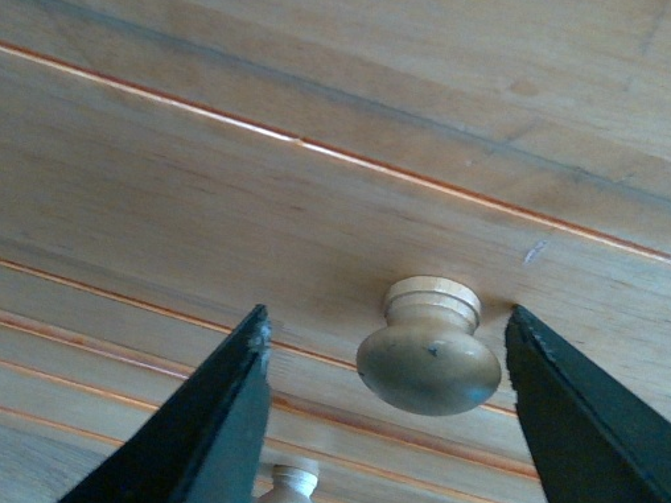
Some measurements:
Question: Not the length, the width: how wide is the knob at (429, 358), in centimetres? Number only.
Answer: 2.2

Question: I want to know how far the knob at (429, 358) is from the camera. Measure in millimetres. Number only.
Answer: 85

